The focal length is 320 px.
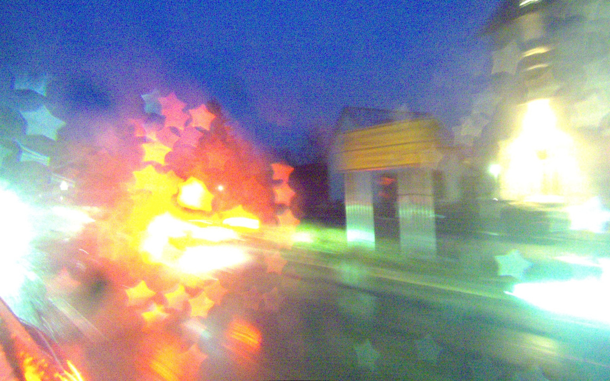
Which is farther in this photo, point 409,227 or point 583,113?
point 583,113

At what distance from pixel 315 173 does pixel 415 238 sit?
24.1 metres

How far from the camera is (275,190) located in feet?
128

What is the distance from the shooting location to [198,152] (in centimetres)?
6458

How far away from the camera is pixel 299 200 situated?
33273 millimetres

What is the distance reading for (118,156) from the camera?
204 ft

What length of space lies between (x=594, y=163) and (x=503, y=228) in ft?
15.5

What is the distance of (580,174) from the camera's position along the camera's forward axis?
40.6 feet

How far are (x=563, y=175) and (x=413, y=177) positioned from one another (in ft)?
35.1

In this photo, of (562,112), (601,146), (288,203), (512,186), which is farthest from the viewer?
(288,203)

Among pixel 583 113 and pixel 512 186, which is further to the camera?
pixel 512 186

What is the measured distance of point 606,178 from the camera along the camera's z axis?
1172 centimetres

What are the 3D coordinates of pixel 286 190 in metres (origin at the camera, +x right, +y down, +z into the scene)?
(-1.63, 0.16, 36.54)

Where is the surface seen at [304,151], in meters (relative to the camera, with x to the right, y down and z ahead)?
(0.68, -5.57, 48.25)

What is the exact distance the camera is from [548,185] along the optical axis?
1347cm

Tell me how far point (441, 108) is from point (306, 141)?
43.1 meters

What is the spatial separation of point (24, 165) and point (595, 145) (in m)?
105

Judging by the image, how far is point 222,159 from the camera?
67.2m

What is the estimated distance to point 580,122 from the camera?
12.3 metres

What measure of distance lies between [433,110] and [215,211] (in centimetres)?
425

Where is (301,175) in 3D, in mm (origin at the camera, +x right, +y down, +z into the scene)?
(120, -1425, 32872)

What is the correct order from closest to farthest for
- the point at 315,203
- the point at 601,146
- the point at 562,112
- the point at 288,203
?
1. the point at 601,146
2. the point at 562,112
3. the point at 315,203
4. the point at 288,203

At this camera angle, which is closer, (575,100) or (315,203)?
(575,100)
